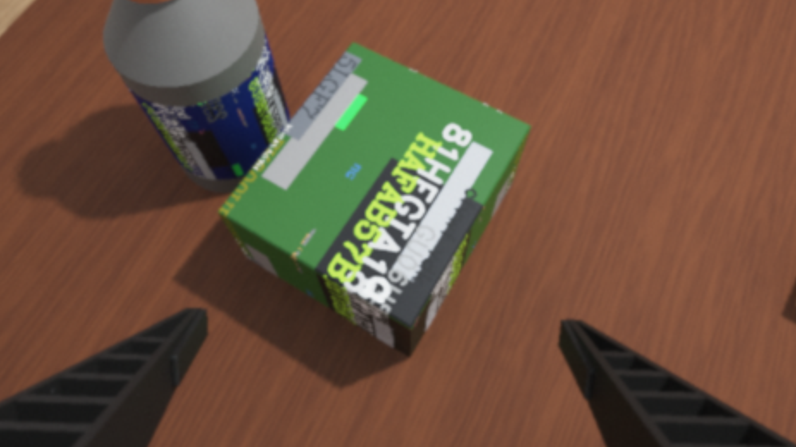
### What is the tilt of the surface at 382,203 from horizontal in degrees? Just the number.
0

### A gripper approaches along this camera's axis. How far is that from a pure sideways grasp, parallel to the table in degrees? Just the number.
67

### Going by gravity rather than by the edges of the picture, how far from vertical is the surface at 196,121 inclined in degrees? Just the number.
0

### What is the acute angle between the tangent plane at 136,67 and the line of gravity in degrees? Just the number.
34

